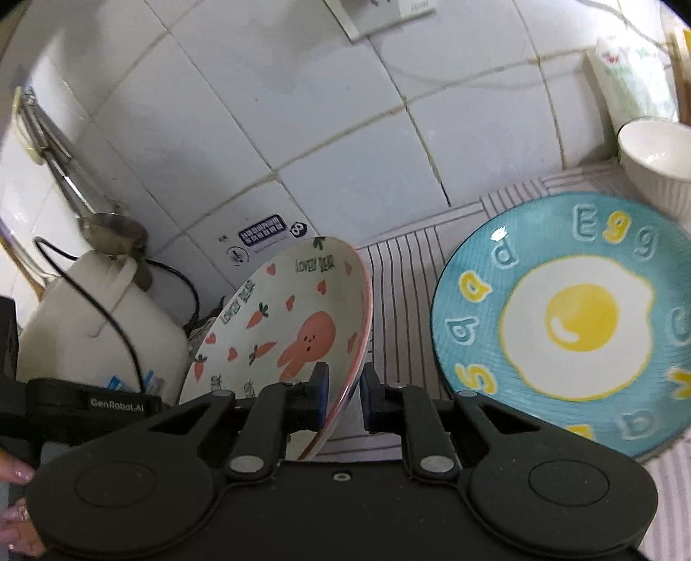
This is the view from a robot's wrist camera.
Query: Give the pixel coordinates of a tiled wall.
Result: (302, 130)
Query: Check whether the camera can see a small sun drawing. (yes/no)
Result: no
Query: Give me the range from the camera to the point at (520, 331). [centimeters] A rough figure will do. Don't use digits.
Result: eighteen centimetres
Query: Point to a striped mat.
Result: (402, 276)
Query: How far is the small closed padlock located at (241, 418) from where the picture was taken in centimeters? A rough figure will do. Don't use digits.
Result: not visible
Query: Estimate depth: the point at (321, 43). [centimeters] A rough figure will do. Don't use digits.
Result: twenty-three centimetres
